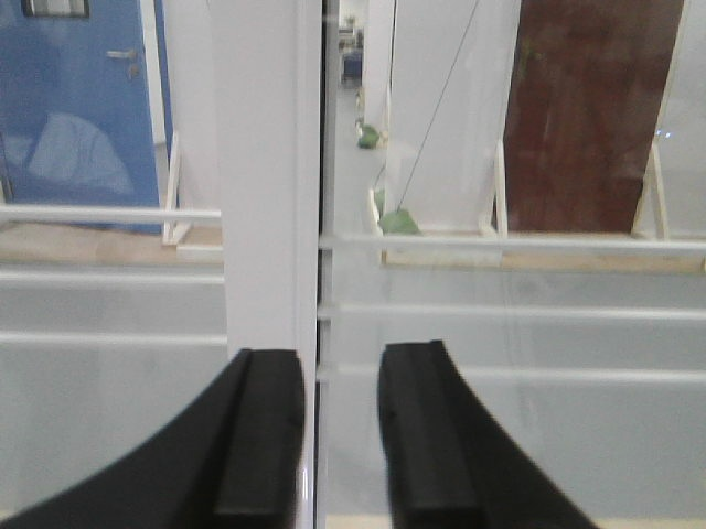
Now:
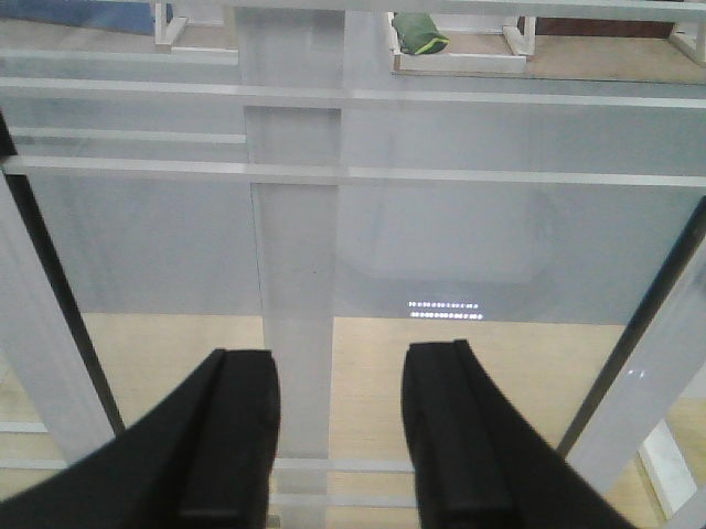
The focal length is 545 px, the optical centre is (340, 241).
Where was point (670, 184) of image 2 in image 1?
[616, 382]
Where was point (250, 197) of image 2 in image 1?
hidden
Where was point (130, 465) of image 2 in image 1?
on the gripper
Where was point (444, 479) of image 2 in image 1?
on the gripper
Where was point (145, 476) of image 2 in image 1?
on the gripper
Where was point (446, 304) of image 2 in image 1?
hidden
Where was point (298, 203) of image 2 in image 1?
hidden
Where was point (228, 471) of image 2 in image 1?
on the gripper
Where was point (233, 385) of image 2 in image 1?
on the gripper
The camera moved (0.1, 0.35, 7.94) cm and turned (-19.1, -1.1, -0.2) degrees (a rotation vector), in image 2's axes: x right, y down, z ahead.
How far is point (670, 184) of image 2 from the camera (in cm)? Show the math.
Match in image 1: (616, 382)
Lens distortion: small
Without the rotation = (616, 382) rotated by (19.1, 1.1, 0.2) degrees = (621, 199)
Disparity in x = 621 - 670 = -49 px
Pixels from centre = 621 - 340 = 281 px
Depth = (focal length × move right - pixels from centre × move ahead) / disparity = (545 × 0.1 - 281 × 7.94) / (-49) = (54.5 - 2231.14) / (-49) = -2176.64 / (-49) = 44.4 cm
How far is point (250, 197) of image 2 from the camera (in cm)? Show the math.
Match in image 1: hidden, so can't triangulate
Depth ≈ 45.3 cm
